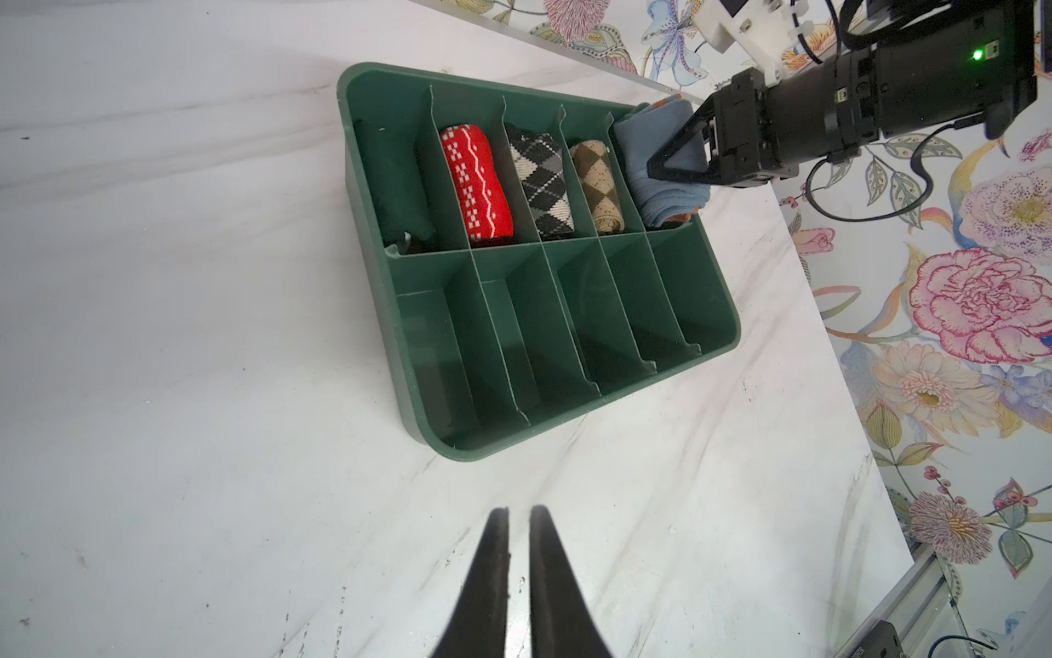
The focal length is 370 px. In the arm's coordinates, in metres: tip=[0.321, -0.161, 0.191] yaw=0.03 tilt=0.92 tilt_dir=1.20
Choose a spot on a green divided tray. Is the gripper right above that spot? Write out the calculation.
Green divided tray: pixel (527, 330)
Going straight down, the gripper lands at: (392, 495)
Gap right in the image: about 0.094 m
Gap up in the image: about 0.117 m
Image right, in the arm's axes = (cos(yaw), sin(yaw)) = (cos(0.03), sin(0.03)) = (1.000, 0.030)
Image up, in the arm's axes = (-sin(yaw), cos(yaw)) = (-0.030, 1.000)
Move = gap right * image right + gap up * image up = 0.094 * (1.000, 0.030) + 0.117 * (-0.030, 1.000) = (0.090, 0.120) m
Goal = tip + move = (0.321, -0.161) + (0.090, 0.120) = (0.411, -0.041) m
Length of the move = sqrt(0.090^2 + 0.120^2) = 0.150 m
Lined up (within 0.02 m)? 0.150 >= 0.02, so no
